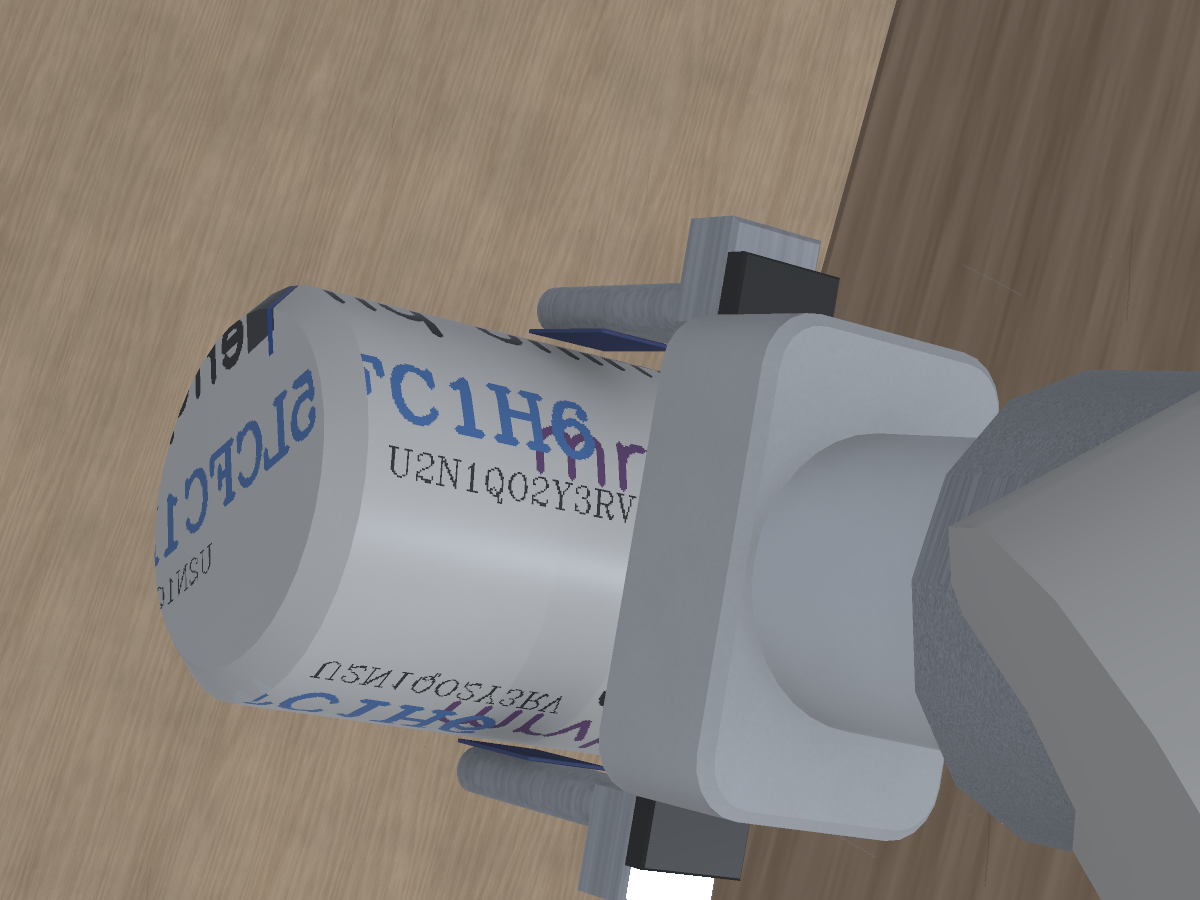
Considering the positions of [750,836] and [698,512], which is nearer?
[698,512]

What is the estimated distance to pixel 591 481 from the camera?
0.498 metres

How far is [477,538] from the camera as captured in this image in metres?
0.482

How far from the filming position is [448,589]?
1.578 ft

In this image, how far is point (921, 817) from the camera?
44.3 cm

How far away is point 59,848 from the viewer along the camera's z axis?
1.592 meters

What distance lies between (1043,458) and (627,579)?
0.107 meters

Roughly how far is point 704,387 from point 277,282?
4.123 feet

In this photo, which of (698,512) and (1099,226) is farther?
(1099,226)

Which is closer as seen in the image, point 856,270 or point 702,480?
point 702,480

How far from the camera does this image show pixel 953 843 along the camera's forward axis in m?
0.828

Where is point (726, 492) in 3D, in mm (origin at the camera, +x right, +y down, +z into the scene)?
(21, 7, 426)

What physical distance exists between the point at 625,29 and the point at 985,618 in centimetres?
138.7

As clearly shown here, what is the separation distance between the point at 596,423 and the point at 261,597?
0.075 meters

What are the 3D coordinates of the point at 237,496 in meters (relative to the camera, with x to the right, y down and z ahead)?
(-0.071, 0.009, 0.498)

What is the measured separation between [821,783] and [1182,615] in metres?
0.148

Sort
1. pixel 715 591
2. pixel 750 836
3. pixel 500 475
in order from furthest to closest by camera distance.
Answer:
pixel 750 836 → pixel 500 475 → pixel 715 591

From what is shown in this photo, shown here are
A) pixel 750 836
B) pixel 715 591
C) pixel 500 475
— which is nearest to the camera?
pixel 715 591

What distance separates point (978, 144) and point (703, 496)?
0.477 m

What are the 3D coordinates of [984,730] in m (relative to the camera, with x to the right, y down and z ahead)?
(0.054, 0.040, 0.360)

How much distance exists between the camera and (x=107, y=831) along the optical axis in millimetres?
1593

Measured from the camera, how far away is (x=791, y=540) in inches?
16.19

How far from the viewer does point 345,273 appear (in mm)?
1667
